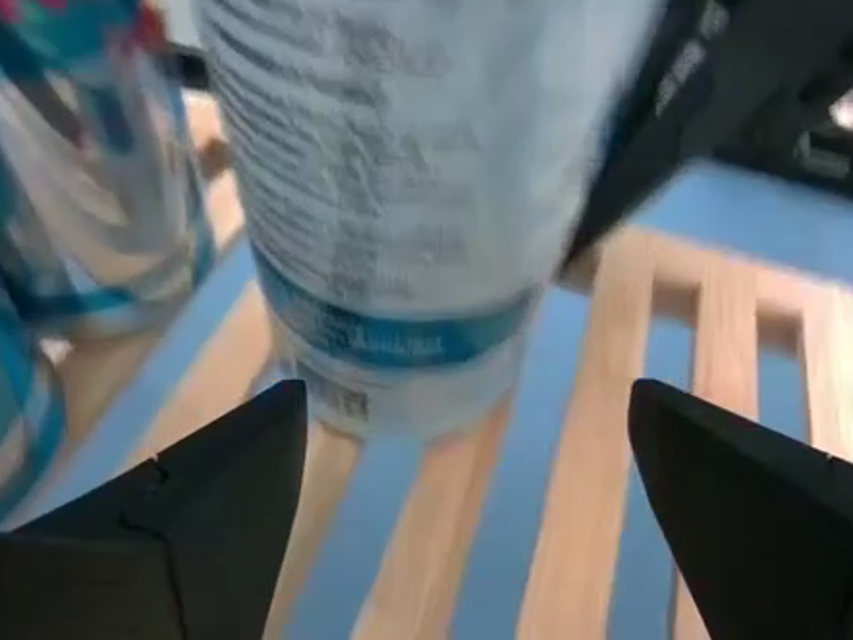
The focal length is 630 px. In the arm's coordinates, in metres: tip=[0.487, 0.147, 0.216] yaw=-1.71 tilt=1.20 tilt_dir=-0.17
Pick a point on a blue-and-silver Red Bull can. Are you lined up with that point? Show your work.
Blue-and-silver Red Bull can: pixel (0, 33)
Where the gripper would land if lowered vertically: (469, 408)
Error right in the image ~ -0.071 m
Error up in the image ~ 0.018 m
Image right, in the arm's axes = (cos(yaw), sin(yaw)) = (cos(-1.71), sin(-1.71)) = (-0.139, -0.990)
Image up, in the arm's axes = (-sin(yaw), cos(yaw)) = (0.990, -0.139)
Move = error right * image right + error up * image up = -0.071 * (-0.139, -0.990) + 0.018 * (0.990, -0.139) = (0.028, 0.068) m
Goal = tip + move = (0.487, 0.147) + (0.028, 0.068) = (0.515, 0.215) m
Distance to move = sqrt(0.028**2 + 0.068**2) = 0.074 m
Lined up (within 0.02 m)? 0.074 >= 0.02, so no
